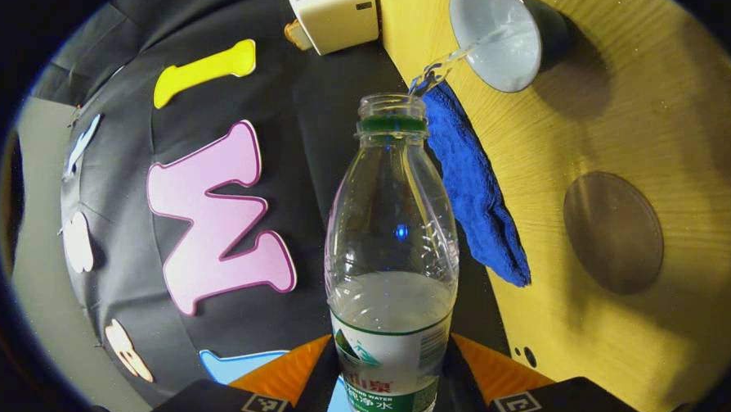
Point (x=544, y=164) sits 16.3 cm from the camera.
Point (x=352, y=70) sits 50.1 cm from the camera.
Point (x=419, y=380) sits 9.3 cm from the camera.
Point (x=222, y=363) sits 37.9 cm from the camera.
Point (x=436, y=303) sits 9.2 cm from the camera.
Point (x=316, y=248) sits 42.6 cm from the camera.
